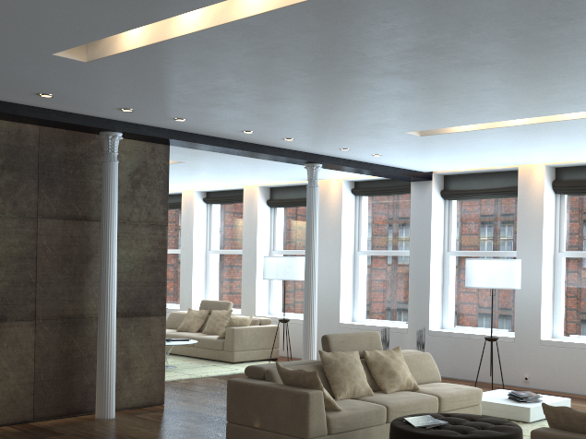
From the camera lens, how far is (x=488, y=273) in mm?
9880

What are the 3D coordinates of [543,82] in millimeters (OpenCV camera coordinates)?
(1864, -1021, 6064)

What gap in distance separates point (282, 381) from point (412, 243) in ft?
19.2

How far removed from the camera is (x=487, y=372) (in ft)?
36.7

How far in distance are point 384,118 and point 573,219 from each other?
14.2 feet

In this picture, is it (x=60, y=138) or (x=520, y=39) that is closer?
(x=520, y=39)

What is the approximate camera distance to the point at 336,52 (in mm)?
5434

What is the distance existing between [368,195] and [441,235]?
1625 mm

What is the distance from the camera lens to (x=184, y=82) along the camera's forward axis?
652cm

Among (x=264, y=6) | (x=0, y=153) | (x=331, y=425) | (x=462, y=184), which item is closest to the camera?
(x=264, y=6)

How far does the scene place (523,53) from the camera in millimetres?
5271

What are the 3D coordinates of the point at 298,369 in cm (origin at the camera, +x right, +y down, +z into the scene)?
(5, 134, 724)

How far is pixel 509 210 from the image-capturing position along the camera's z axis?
11.5 m

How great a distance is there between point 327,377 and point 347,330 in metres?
5.78

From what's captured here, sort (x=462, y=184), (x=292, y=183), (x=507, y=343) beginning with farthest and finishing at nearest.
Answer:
(x=292, y=183) → (x=462, y=184) → (x=507, y=343)

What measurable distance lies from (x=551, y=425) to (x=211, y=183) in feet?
33.1

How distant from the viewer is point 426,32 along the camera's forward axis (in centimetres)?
491

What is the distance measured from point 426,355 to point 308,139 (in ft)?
8.92

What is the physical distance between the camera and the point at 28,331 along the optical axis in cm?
807

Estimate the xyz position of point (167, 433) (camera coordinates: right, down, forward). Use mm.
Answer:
(-1171, 1996, 7630)

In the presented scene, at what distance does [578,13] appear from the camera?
14.5ft

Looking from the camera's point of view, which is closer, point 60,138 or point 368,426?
point 368,426
